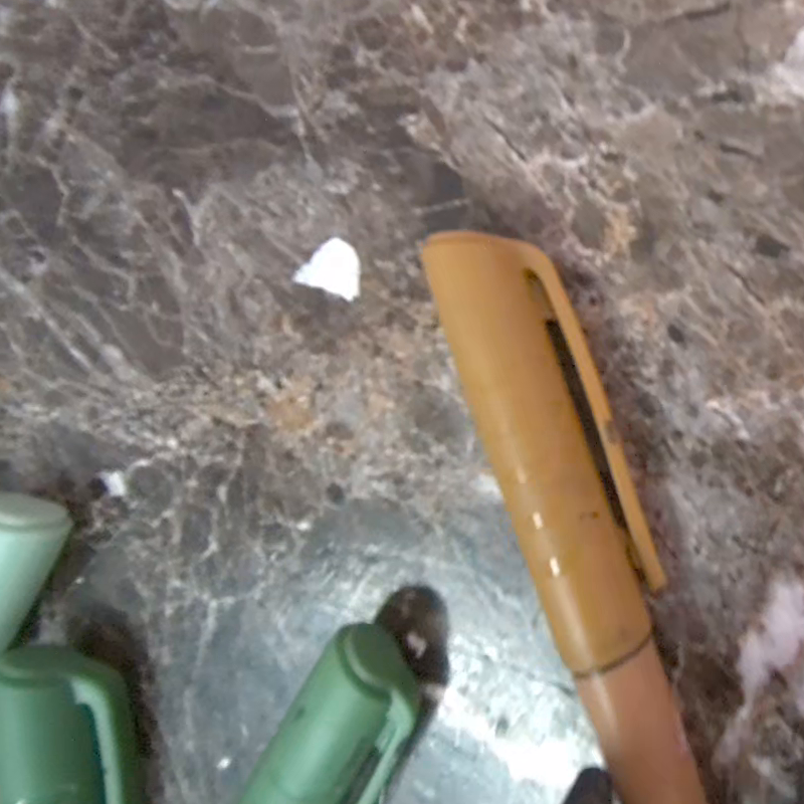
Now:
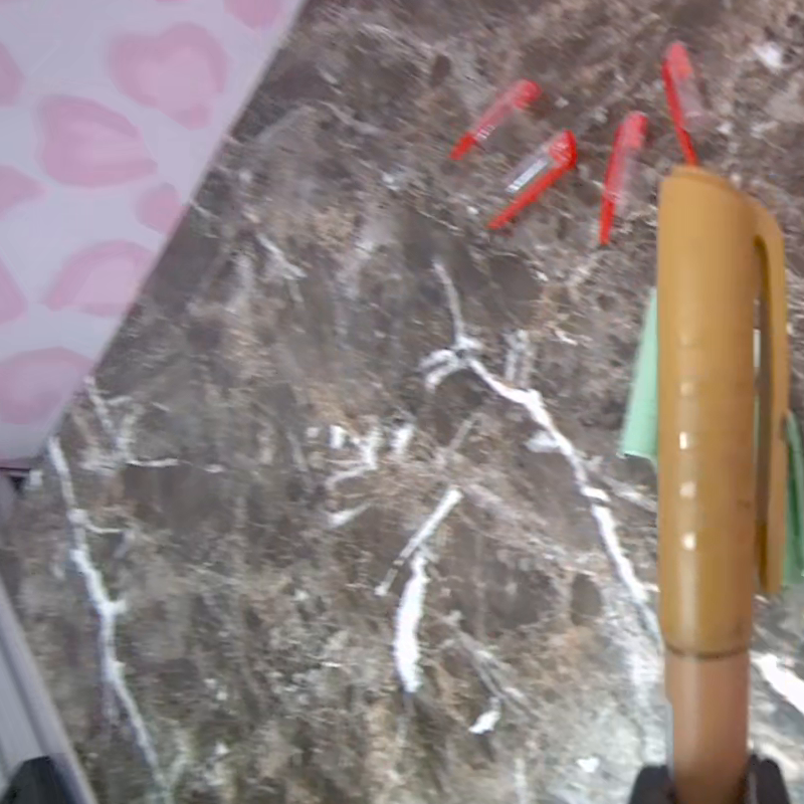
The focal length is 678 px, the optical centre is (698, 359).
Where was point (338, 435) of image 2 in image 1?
out of view
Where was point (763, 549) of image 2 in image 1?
moved
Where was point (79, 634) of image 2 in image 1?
out of view
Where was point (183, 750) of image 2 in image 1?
out of view
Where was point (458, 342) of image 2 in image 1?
out of view
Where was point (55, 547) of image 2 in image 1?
out of view
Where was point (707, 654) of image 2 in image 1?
moved
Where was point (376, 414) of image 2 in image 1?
out of view
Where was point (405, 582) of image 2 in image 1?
out of view
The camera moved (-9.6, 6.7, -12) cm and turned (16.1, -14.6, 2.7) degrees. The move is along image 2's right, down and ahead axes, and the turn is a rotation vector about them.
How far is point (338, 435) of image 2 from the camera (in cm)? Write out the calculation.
In image 1: out of view, so can't triangulate
Depth by eye ~ 31.7 cm
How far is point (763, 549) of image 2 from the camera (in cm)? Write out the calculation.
In image 1: it moved, so can't triangulate
Depth by eye ~ 9.6 cm
